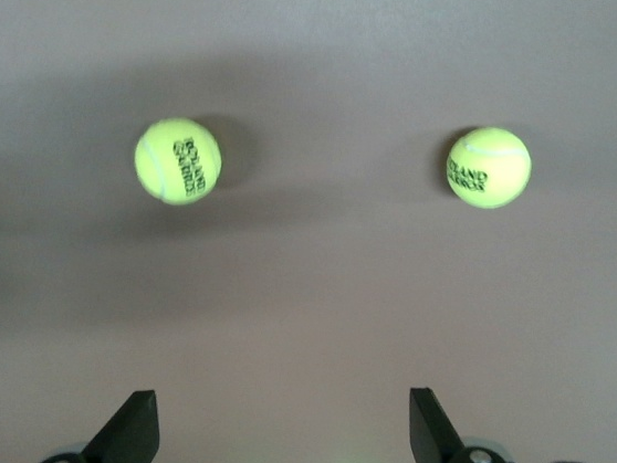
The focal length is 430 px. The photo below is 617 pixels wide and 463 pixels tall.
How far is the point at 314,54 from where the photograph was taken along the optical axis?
35.5 centimetres

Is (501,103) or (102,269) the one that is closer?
(501,103)

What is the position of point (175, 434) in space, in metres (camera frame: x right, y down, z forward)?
(-0.170, 0.259, 0.537)

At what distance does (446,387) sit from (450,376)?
0.018 m

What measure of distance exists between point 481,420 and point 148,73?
54.9cm

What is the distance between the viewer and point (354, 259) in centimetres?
43.7

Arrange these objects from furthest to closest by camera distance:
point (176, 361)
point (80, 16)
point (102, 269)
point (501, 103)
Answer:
point (176, 361) > point (102, 269) > point (501, 103) > point (80, 16)

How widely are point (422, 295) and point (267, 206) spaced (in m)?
0.194

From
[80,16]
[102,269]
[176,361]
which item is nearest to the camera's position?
[80,16]

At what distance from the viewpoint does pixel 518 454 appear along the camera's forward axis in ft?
1.879

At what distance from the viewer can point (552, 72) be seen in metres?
0.365

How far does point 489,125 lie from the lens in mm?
384

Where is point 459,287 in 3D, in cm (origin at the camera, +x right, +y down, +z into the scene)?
(16.2, 6.1, 45.5)

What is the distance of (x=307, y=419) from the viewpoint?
1.744 ft

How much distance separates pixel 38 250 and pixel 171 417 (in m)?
0.254

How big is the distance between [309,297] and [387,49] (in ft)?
0.824

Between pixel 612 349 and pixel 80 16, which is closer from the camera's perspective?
pixel 80 16

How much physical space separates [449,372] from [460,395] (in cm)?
4.2

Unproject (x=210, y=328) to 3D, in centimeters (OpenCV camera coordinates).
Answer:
(-10.7, 10.7, 46.8)

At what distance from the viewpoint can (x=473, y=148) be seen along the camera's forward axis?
35.0cm

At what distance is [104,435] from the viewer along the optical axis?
11.8 centimetres

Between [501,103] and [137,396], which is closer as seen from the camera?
[137,396]

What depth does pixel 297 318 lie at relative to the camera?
18.36 inches
